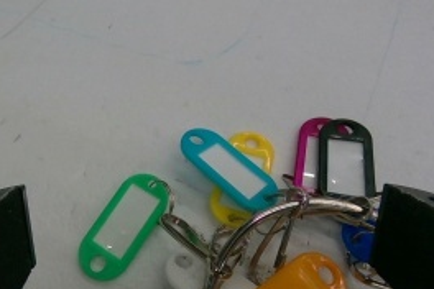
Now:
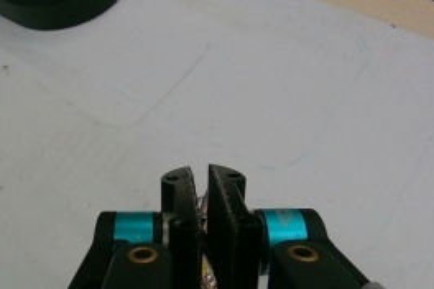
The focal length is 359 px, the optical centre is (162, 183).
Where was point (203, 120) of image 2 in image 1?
[97, 20]
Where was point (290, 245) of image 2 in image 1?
on the gripper
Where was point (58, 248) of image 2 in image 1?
out of view
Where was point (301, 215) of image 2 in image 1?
on the gripper
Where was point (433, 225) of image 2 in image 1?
[432, 97]
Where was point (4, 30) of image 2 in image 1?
out of view
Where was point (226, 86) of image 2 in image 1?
out of view
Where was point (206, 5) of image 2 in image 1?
out of view
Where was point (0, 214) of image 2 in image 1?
out of view
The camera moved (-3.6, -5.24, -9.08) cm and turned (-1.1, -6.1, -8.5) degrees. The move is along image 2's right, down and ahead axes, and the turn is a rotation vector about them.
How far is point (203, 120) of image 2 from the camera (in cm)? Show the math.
Same point in image 1: (97, 20)
Lens distortion: small
Without the rotation = (97, 20) rotated by (1.1, 6.1, 8.5) degrees = (160, 8)
Shift in y = 8 - 120 = -112 px
Pixels from centre = 8 - 183 = -175 px
Depth = (focal length × move down - pixels from centre × move ahead) / shift = (359 × (-5.24) - (-175) × (-9.08)) / (-112) = (-1881.16 - 1589) / (-112) = -3470.16 / (-112) = 31.0 cm
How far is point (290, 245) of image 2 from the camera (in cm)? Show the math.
Same point in image 1: it moves with the camera, so can't triangulate
Estimated depth ≈ 7.3 cm
